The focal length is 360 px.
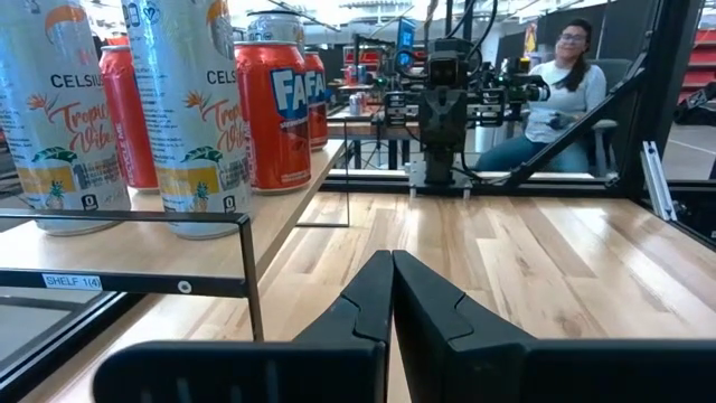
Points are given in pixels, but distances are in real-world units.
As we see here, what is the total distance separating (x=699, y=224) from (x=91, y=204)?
94.6 cm

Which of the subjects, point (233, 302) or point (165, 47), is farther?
point (233, 302)

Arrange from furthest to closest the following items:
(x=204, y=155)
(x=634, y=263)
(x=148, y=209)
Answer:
(x=634, y=263) → (x=148, y=209) → (x=204, y=155)

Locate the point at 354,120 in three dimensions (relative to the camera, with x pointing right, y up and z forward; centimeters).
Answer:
(-3.3, 44.7, 191.7)

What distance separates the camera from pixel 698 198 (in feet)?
2.23

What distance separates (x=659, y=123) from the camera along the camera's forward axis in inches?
25.28

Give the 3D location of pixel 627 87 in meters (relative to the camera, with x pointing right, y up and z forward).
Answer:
(0.476, 0.209, 0.639)

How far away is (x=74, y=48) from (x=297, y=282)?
1.049ft

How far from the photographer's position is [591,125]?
66.6 centimetres

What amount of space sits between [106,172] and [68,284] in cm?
8.2

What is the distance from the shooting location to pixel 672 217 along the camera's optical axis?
59.5cm

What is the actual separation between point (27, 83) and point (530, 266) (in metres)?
0.52

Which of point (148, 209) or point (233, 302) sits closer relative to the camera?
point (148, 209)

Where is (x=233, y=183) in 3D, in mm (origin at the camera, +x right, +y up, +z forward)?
(-80, 14, 228)

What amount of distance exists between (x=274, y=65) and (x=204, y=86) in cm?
8.6

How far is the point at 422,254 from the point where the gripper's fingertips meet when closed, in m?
0.41

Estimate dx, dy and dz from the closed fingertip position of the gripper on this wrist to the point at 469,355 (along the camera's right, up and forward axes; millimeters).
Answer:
(5, -2, -59)

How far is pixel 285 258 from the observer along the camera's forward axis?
516mm

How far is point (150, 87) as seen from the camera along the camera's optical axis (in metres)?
0.20

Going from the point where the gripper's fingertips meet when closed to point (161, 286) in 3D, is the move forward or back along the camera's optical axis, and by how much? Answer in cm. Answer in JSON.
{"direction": "forward", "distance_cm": 8.3}

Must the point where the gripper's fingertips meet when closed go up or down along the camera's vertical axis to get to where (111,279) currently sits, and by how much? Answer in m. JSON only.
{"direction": "down", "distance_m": 0.021}

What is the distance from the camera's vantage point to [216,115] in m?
0.21

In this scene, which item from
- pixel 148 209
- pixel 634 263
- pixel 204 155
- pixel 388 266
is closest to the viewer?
pixel 388 266

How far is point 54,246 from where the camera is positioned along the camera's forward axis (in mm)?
226

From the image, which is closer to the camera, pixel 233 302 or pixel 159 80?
pixel 159 80

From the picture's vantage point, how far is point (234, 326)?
14.89 inches

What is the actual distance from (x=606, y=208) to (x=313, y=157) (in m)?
0.55
